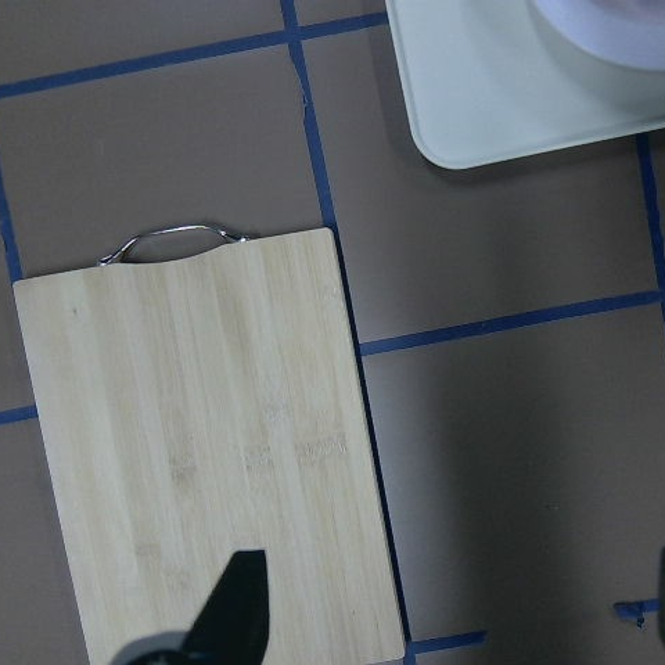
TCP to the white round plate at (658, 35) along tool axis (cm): 34.0
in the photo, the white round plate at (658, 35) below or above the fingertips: above
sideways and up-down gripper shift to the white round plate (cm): right: 16.8 / up: 24.1
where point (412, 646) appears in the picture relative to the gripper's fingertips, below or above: below
